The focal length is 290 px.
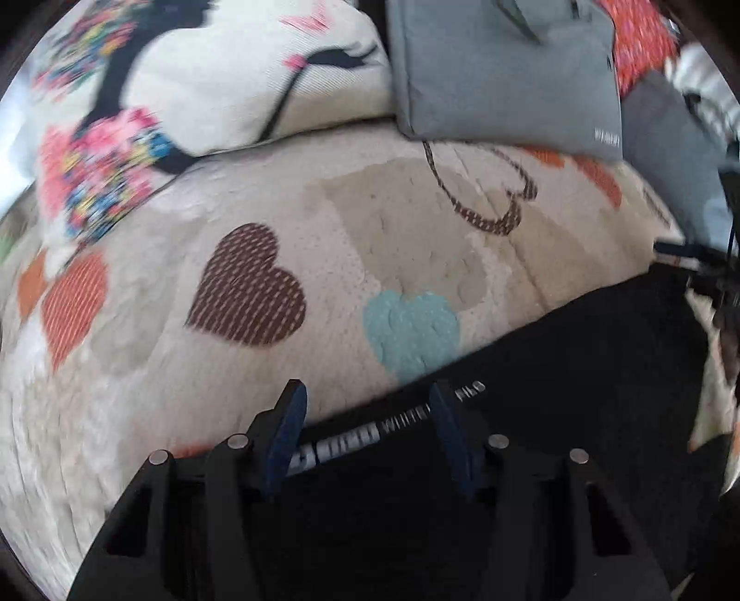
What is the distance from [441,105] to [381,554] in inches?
11.91

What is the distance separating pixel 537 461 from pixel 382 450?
0.070 m

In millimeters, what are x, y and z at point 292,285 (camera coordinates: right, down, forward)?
(-42, -14, 153)

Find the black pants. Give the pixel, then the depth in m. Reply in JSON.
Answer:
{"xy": [555, 370], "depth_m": 0.136}

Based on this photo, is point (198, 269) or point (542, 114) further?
point (542, 114)

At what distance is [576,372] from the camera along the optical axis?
134 mm

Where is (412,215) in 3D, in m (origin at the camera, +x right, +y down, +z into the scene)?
(0.029, -0.063, 0.179)

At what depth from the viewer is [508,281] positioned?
0.527 feet

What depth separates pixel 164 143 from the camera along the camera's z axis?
13.5 cm

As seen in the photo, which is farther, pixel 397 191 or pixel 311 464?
pixel 397 191

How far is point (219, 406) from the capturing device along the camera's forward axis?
123 millimetres

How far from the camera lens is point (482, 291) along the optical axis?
15.8cm

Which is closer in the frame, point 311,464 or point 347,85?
point 311,464

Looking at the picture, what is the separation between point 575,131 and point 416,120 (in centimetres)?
22.1

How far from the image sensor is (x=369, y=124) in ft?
0.719

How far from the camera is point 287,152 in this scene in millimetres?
195

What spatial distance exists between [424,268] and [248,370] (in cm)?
11.3

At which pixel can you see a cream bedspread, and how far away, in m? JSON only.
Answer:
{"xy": [231, 393], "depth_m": 0.127}

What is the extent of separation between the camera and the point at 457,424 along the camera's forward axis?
8.4 centimetres
